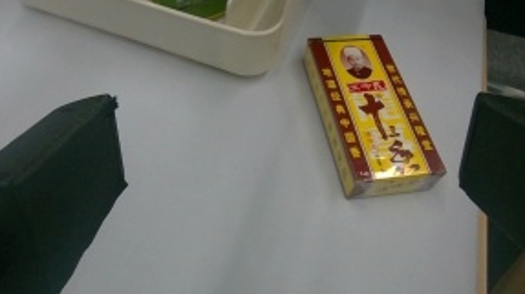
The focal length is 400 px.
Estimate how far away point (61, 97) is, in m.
0.27
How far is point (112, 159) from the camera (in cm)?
8.8
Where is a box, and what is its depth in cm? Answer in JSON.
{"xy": [385, 147], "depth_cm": 24.3}
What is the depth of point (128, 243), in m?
0.22
